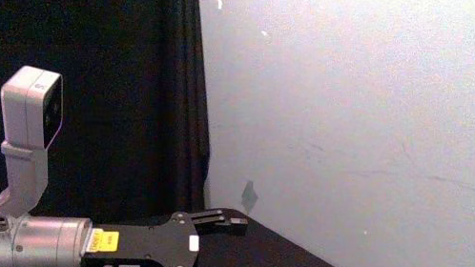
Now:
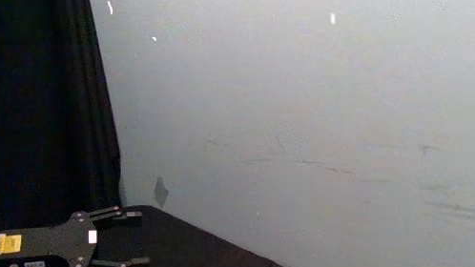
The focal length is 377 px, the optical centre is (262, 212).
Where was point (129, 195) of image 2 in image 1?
[213, 197]
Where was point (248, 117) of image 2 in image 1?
[368, 122]
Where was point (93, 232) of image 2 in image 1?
[195, 237]
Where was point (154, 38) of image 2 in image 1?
[263, 33]
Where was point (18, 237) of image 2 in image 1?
[115, 235]
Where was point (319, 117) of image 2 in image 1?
[469, 125]
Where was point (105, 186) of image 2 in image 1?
[191, 185]
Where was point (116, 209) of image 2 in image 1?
[219, 213]
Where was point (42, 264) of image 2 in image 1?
out of view
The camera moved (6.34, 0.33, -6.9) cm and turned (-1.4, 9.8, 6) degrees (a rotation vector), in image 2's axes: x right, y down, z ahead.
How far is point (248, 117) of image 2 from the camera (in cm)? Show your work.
Match in image 1: (368, 122)
Lens distortion: small
With the camera's turn undone = (368, 122) rotated by (1.4, -9.8, -6) degrees = (291, 108)
Parallax in x = 291 - 248 = 43 px
Pixels from centre = 291 - 262 = 29 px
Depth = (focal length · move right - pixels from centre · move ahead) / parallax = (377 · 6.34 - 29 · (-6.9)) / 43 = (2390.18 - (-200.1)) / 43 = 2590.28 / 43 = 60.2 cm
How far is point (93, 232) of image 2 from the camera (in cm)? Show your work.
Match in image 1: (195, 237)
Lens distortion: small
With the camera's turn undone = (195, 237) rotated by (1.4, -9.8, -6) degrees = (129, 239)
Parallax in x = 129 - 93 = 36 px
Pixels from centre = 129 - 262 = -133 px
Depth = (focal length · move right - pixels from centre · move ahead) / parallax = (377 · 6.34 - (-133) · (-6.9)) / 36 = (2390.18 - 917.7) / 36 = 1472.48 / 36 = 40.9 cm
